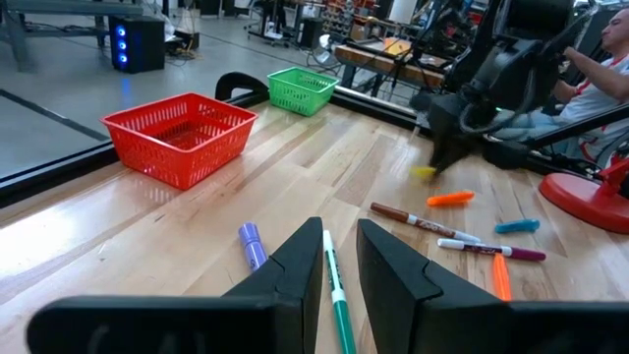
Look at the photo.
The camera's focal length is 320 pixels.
Prompt: For the red basket at pixel column 180, row 136, is its width over 33 centimetres?
Response: no

Prompt: Identify the one closer to the camera: the green marker at pixel column 341, row 311 or the red basket at pixel column 180, row 136.
Response: the green marker

Prompt: How far does the camera sit from the purple marker at pixel column 248, row 231 (cm)? Roughly is fine. Spell it out.
Response: thirty centimetres

Prompt: hey which is further back, the red-orange marker at pixel column 462, row 197 or the green basket at pixel column 302, row 88
Response: the green basket

Prompt: If I drew a straight line from the green basket at pixel column 302, row 88 to the red-orange marker at pixel column 462, row 197, how long would it be (cm)? Roughly is fine. Spell it out.
Response: thirty-six centimetres

